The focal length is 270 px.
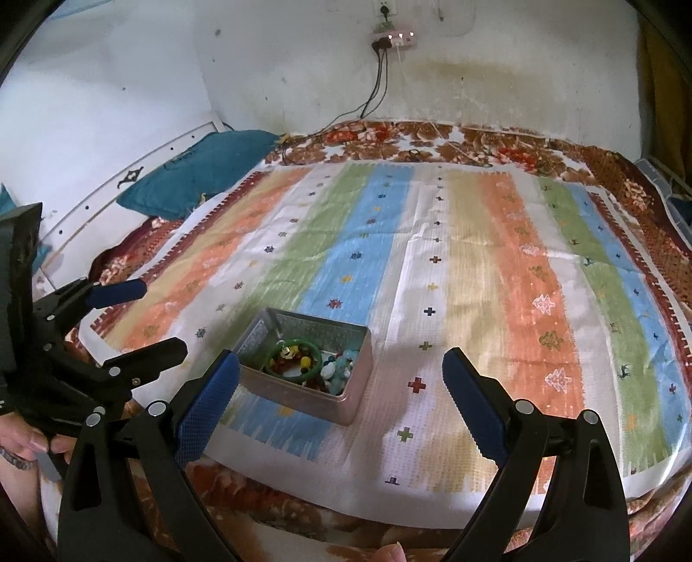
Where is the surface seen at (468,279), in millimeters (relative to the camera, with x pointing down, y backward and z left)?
(-9, -396, -196)

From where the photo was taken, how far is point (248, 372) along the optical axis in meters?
0.264

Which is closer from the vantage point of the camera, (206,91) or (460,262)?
(460,262)

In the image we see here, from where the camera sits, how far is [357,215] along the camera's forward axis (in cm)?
58.2

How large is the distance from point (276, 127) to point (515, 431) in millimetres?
1369

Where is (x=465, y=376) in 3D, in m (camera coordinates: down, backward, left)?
(0.036, -0.093, -0.047)

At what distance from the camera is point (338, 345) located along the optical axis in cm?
32.5

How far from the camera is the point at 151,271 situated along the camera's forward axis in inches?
22.26

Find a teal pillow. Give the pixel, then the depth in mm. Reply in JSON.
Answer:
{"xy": [199, 173], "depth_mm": 827}

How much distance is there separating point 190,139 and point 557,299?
1.499m

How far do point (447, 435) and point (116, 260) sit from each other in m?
0.970

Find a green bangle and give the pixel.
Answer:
(294, 359)

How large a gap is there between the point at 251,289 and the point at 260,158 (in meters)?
0.794

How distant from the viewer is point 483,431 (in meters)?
0.073

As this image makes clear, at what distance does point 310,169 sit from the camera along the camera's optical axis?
33.72 inches

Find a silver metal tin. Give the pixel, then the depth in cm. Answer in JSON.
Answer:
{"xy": [294, 396], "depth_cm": 25.5}

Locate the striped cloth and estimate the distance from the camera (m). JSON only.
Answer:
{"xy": [498, 267], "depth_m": 0.403}

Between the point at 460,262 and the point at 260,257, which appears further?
the point at 260,257

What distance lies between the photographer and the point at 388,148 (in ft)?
2.862

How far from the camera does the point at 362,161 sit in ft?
2.750

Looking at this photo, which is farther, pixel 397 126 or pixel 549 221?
pixel 397 126
